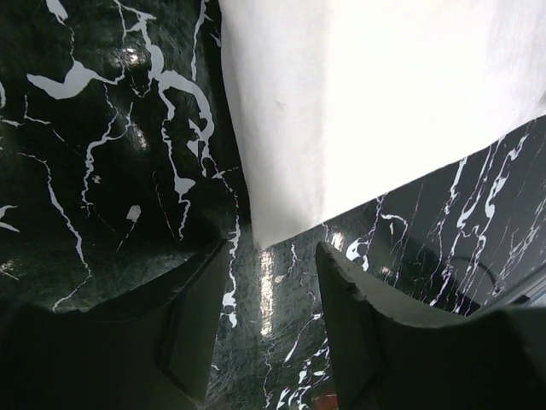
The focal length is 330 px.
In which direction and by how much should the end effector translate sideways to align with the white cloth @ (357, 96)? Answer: For the white cloth @ (357, 96): 3.4 cm to the right.
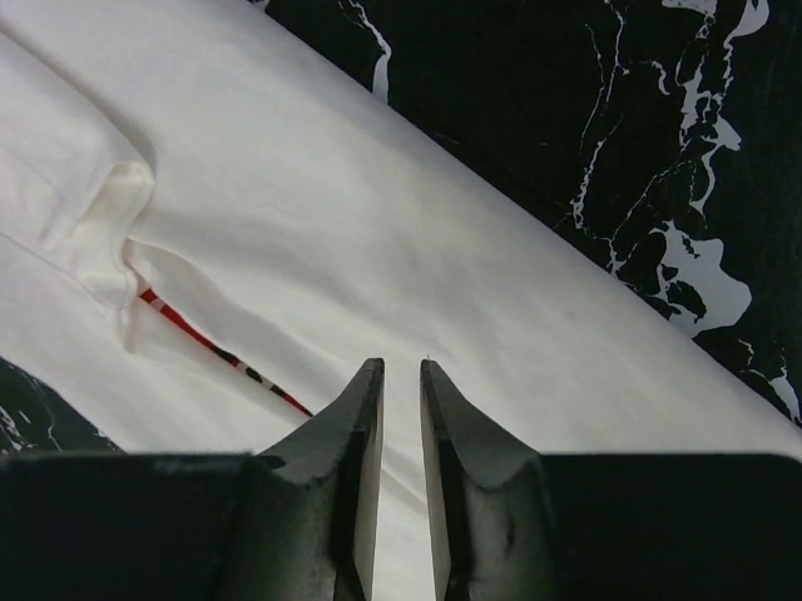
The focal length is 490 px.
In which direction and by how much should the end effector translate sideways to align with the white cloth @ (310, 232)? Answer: For the white cloth @ (310, 232): 3.4 cm to the left.
